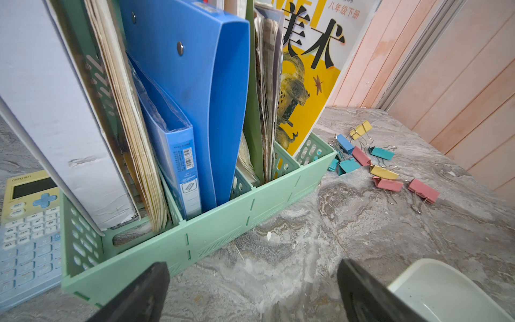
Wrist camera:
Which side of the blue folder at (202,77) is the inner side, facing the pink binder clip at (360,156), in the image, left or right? Right
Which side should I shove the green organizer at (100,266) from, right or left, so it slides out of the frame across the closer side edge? Right
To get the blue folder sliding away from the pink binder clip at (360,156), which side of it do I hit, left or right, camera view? Right
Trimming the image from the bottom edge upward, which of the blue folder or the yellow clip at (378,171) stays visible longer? The blue folder
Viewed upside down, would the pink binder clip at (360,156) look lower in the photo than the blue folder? No
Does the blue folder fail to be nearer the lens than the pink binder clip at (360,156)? No
